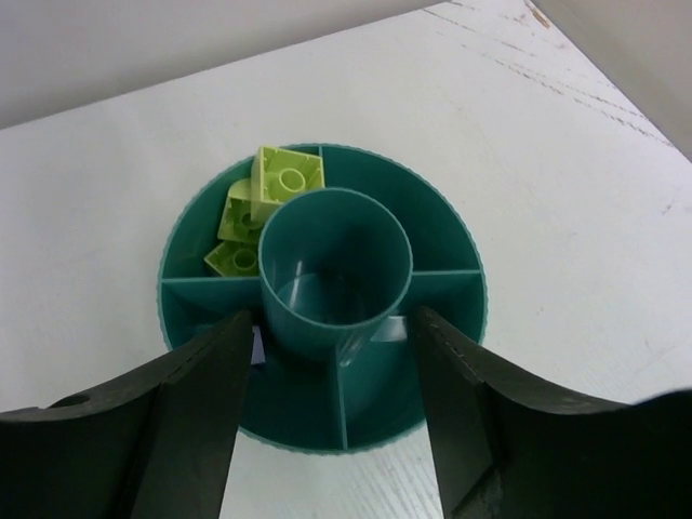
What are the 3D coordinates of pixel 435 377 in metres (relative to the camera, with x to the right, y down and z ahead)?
(0.023, 0.031, 0.113)

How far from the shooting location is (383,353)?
0.868ft

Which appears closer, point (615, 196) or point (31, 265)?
point (31, 265)

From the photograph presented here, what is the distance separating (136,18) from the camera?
0.31 metres

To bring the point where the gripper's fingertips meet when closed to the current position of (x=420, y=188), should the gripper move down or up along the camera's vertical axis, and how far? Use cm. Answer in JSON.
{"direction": "up", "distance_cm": 5.9}

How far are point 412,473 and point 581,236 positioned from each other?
22.6 centimetres

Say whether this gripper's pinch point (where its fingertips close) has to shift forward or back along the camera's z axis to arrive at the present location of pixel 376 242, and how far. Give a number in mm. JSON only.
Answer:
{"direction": "forward", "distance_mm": 63}

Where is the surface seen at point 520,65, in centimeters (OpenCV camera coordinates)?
(16.8, -19.3, 41.3)

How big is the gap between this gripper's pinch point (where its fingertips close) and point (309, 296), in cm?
12.0

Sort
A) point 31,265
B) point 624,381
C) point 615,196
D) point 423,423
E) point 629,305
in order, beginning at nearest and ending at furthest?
point 423,423, point 31,265, point 624,381, point 629,305, point 615,196

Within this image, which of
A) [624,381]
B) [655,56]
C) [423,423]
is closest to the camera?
[423,423]

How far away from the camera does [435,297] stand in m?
0.23

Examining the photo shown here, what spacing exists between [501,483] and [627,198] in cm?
37.9

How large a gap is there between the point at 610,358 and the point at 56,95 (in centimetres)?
45.3

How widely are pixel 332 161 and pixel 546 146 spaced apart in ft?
0.77

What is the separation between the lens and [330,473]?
244mm

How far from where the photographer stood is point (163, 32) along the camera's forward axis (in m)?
0.33

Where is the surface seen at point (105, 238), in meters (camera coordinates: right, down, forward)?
(-0.161, -0.016, 0.281)

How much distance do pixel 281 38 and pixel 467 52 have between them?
17.7cm

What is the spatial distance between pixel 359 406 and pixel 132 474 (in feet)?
0.63

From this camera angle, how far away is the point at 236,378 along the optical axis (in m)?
0.13

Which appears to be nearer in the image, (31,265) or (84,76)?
(31,265)

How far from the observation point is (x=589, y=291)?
0.32 m

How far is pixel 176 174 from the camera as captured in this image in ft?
1.01

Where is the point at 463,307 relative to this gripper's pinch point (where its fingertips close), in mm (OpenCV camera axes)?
(64, 4, 68)

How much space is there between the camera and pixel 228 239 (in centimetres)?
22.4

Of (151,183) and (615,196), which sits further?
(615,196)
